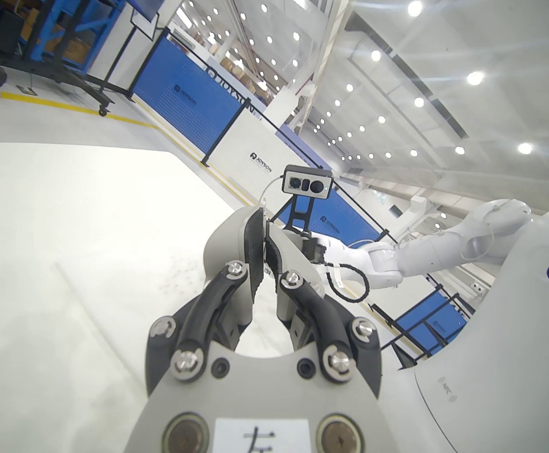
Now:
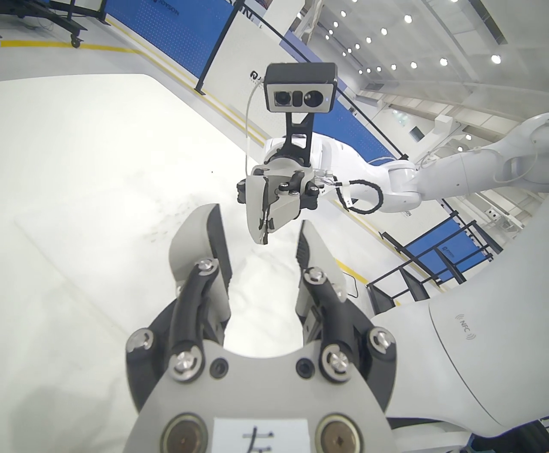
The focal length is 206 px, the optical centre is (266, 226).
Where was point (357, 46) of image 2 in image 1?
[339, 138]
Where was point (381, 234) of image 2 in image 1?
[370, 306]
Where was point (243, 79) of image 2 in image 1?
[243, 158]
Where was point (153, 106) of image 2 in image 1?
[174, 178]
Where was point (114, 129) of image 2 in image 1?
[143, 194]
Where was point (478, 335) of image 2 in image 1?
[459, 397]
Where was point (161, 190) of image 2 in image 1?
[175, 248]
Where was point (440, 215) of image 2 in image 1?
[426, 289]
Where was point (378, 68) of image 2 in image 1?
[358, 156]
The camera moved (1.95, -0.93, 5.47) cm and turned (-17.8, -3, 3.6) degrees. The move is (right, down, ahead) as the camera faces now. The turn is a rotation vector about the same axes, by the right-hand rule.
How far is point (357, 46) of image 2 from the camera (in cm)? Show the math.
In image 1: (339, 138)
Lens distortion: too large to triangulate
Depth by eye ≈ 482.9 cm
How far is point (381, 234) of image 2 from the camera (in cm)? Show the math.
In image 1: (370, 306)
Lens distortion: small
Corrected for the turn = (370, 306) rotated by (17.8, 3, -3.6) degrees = (380, 233)
Disparity in x = 380 - 381 = -1 px, too small to triangulate
Depth by eye ≈ 365.8 cm
